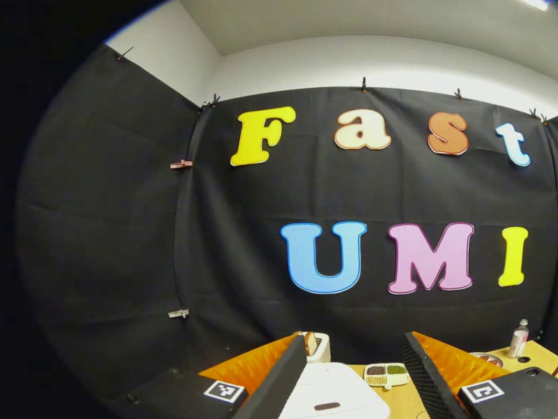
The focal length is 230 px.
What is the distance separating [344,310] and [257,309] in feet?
1.201

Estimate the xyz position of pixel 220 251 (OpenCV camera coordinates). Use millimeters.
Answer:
(-264, 198, 976)

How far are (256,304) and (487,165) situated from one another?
1.230 meters

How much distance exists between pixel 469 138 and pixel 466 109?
8.18 inches

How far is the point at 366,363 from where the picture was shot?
703mm

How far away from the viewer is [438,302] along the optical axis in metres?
0.659

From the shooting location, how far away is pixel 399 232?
764 mm

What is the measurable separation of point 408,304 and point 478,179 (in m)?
0.675

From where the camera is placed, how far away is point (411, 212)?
2.505ft

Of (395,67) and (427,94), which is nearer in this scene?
(427,94)

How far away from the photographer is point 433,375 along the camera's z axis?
0.055m

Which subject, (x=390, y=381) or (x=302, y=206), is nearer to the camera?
(x=390, y=381)

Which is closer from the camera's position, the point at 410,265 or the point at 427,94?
the point at 410,265

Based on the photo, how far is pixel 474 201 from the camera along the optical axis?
2.222 feet

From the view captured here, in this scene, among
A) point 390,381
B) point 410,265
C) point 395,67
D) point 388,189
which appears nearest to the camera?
point 390,381

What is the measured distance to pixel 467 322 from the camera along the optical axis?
58.8 cm

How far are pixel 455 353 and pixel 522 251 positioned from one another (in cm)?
106.2

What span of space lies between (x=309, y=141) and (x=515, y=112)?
116.5 cm

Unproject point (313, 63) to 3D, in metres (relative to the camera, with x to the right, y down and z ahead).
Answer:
(0.108, -0.942, 1.063)

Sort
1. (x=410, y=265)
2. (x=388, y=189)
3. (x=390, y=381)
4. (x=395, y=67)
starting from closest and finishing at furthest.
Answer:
1. (x=390, y=381)
2. (x=410, y=265)
3. (x=388, y=189)
4. (x=395, y=67)

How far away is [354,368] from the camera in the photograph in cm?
64.8

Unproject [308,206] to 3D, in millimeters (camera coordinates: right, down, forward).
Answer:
(116, -14, 898)

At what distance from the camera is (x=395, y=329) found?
697 millimetres
